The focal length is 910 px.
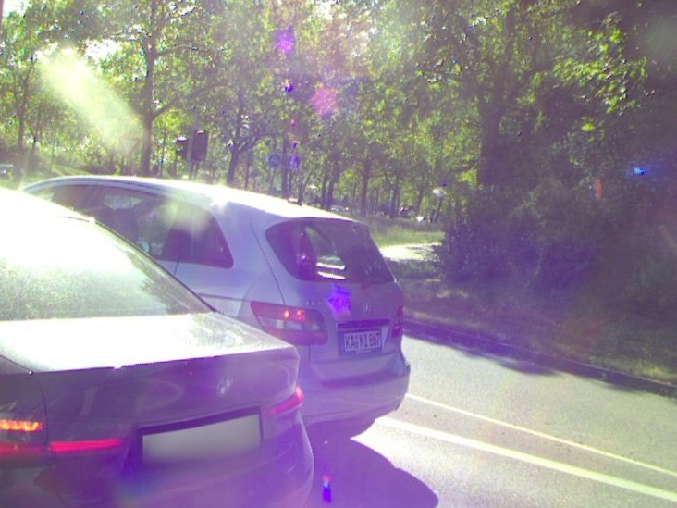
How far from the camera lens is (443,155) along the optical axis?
78.4 m

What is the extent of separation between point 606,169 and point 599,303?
3.29 meters

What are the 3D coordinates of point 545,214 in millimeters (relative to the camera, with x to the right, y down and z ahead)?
(3784, -716, 17007)

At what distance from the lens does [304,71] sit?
101 ft

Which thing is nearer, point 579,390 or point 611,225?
point 579,390

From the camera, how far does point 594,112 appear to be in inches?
635

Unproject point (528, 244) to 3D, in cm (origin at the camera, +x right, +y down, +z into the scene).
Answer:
(340, -17, 1664)

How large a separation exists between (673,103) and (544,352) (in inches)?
152

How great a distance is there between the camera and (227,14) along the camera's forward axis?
109 feet

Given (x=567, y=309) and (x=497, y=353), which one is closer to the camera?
(x=497, y=353)

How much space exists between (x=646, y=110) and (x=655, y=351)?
3.22 meters

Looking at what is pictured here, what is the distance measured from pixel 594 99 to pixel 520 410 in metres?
8.22

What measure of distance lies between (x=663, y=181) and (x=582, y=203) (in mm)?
1602

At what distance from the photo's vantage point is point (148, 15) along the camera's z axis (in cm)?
3718

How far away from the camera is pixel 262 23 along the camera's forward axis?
37485mm

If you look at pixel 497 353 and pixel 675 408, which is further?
pixel 497 353

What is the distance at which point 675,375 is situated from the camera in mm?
11436

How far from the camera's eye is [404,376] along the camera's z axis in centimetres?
599

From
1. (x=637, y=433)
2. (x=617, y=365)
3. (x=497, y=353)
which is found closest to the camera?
(x=637, y=433)

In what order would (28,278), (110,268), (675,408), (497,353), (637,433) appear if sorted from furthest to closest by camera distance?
(497,353)
(675,408)
(637,433)
(110,268)
(28,278)

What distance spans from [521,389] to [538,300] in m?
6.02

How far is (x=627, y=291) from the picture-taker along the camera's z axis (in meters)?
14.8

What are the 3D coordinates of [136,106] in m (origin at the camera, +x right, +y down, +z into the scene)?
(-7.96, -5.57, 35.34)
